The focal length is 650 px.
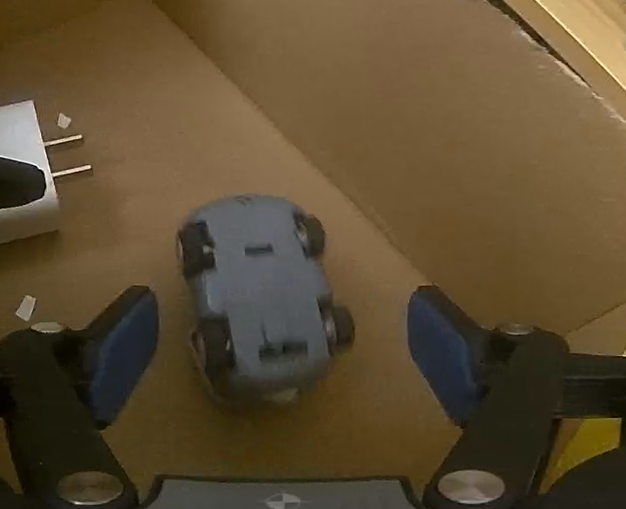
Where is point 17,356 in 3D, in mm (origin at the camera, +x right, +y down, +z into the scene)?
(-44, 17, 91)

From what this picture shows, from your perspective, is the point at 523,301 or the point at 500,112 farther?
the point at 523,301

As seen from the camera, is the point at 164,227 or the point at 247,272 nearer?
the point at 247,272

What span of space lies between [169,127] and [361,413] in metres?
0.130

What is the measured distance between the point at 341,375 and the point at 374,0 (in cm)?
12.8

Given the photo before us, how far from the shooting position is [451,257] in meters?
0.233

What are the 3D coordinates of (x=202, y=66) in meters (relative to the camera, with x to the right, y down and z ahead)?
(-0.046, -0.078, 0.260)

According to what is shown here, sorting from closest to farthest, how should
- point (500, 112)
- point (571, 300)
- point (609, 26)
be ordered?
point (500, 112) < point (571, 300) < point (609, 26)

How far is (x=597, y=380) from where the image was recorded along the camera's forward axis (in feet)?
0.272

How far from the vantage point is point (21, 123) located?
197 millimetres

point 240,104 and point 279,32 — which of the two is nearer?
point 279,32

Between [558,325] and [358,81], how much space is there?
10.9 centimetres

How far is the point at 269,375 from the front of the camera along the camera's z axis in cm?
17.7

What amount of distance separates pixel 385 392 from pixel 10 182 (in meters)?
0.148

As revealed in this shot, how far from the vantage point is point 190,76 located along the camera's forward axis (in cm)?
25.7

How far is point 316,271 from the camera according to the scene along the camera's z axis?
0.621 ft

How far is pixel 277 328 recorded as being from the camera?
0.179m

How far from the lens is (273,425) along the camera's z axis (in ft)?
0.710

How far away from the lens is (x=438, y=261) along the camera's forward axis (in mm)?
239

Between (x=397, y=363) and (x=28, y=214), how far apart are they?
13.9cm

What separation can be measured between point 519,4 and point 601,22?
48 mm

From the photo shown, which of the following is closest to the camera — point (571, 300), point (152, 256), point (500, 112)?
point (500, 112)

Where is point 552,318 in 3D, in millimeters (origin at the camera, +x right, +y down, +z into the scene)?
(83, 24, 214)
